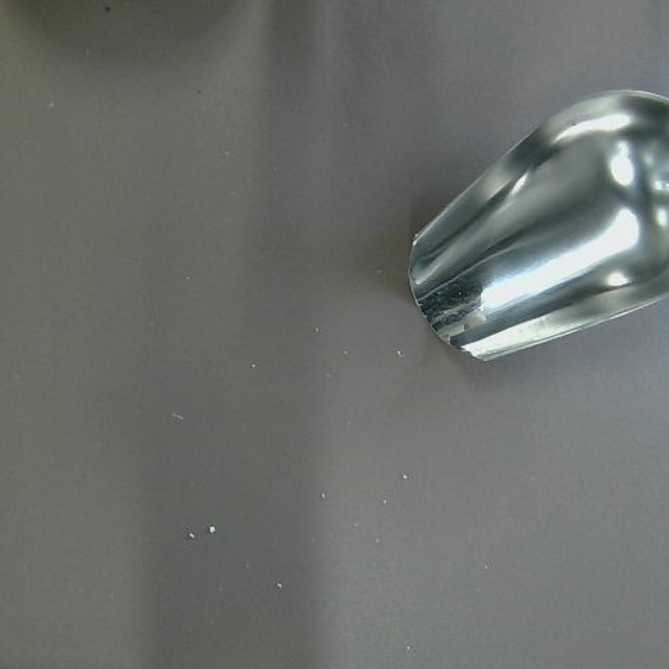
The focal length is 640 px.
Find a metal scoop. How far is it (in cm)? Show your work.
Pixel: (598, 216)
Opposite edges: (580, 101), (655, 299)
Span in the image = √((655 − 580)² + (299 − 101)²) = 212 px
True span ≈ 9.9 cm
Distance from the camera = focal length × true span ÷ span in the image = 640 × 9.9 ÷ 212 = 29.9 cm
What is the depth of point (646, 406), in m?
0.327
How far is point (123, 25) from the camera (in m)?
0.336
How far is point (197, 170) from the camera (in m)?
0.333
